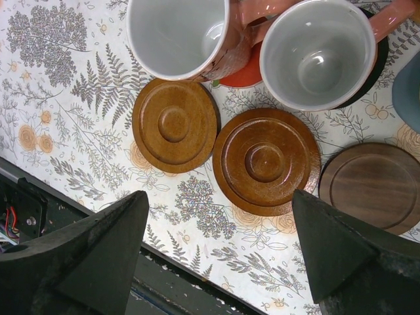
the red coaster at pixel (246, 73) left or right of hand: Right
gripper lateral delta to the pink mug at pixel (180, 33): Left: 3 cm
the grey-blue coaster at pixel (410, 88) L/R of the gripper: Right
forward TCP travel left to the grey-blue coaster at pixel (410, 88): 11 cm
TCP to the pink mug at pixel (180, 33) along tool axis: 16 cm
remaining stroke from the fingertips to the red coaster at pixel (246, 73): 17 cm
